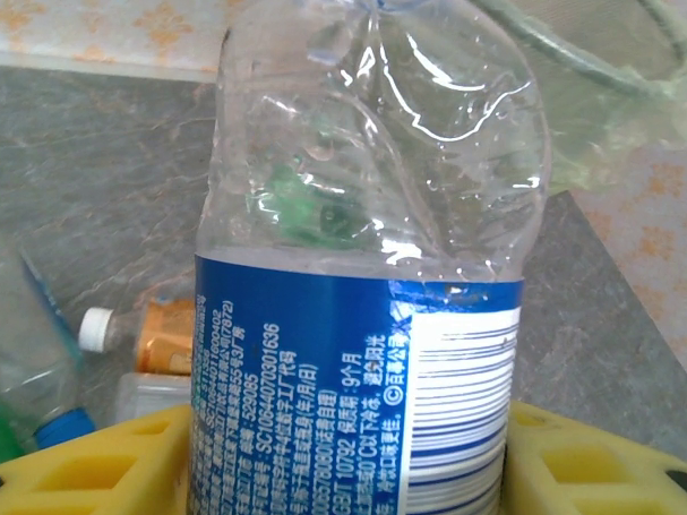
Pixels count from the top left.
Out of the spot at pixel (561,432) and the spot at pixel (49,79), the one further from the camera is the spot at pixel (49,79).
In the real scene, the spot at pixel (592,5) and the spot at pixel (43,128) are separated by 53.1 centimeters, point to point.
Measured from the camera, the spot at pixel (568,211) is 69.0 centimeters away.
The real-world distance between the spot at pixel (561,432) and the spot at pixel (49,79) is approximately 54.5 centimeters.
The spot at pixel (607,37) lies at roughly 40.7 centimeters from the camera.
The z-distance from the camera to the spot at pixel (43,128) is 41.6 centimeters.
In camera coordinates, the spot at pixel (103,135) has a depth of 43.8 centimeters.
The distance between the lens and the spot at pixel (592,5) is 41.5 centimeters.
